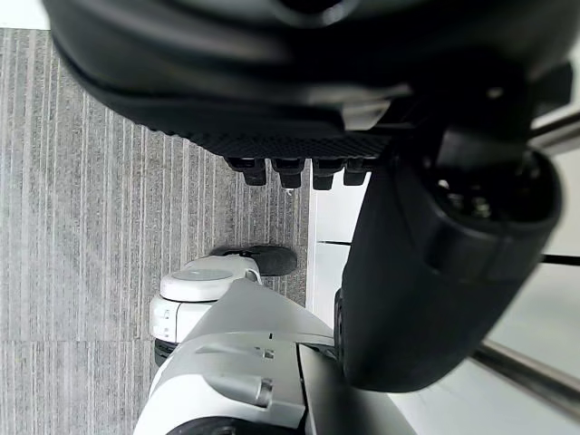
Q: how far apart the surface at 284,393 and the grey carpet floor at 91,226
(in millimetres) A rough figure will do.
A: 649
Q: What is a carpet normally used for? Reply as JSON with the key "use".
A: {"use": "covering a floor"}
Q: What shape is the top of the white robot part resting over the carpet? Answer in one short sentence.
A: It is rounded.
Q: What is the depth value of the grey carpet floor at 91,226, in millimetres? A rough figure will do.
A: 566
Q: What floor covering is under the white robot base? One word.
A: Carpet
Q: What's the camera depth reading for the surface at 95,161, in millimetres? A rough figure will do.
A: 565
